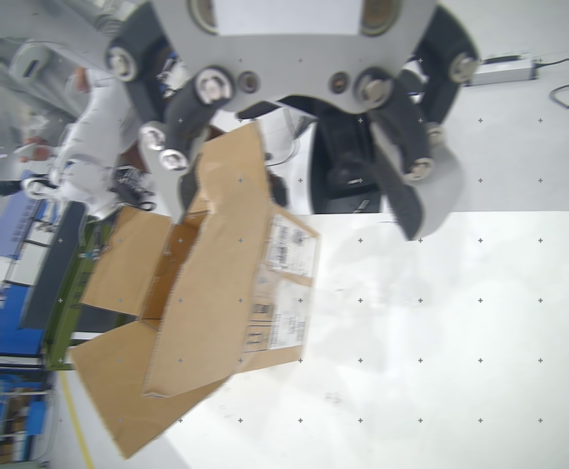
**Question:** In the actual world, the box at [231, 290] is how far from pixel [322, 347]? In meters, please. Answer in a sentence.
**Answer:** The vector from the box at [231, 290] to pixel [322, 347] has a length of 0.220 metres.

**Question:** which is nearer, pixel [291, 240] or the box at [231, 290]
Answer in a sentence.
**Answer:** Measured from the camera, the closer of pixel [291, 240] and the box at [231, 290] is the box at [231, 290].

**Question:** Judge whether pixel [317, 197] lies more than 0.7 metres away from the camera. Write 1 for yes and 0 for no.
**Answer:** 1

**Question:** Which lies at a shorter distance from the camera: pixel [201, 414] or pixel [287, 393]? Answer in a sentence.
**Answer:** Of the two, pixel [201, 414] and pixel [287, 393], the one nearest the camera is pixel [287, 393].

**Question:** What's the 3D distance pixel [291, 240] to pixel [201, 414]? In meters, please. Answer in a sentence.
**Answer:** The real-world distance between pixel [291, 240] and pixel [201, 414] is approximately 0.457 metres.

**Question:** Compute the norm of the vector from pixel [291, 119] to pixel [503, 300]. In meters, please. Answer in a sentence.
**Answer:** The 3D distance between pixel [291, 119] and pixel [503, 300] comes to 1.797 metres.

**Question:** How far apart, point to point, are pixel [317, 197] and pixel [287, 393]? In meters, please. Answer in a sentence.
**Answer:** The distance from pixel [317, 197] to pixel [287, 393] is 0.699 metres.

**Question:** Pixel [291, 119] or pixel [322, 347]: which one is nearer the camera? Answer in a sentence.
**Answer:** Looking at pixel [291, 119] and pixel [322, 347], the camera sits closer to pixel [322, 347].

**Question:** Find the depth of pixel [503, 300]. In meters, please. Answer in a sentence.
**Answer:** Seen from the camera, pixel [503, 300] lies at a depth of 0.248 metres.

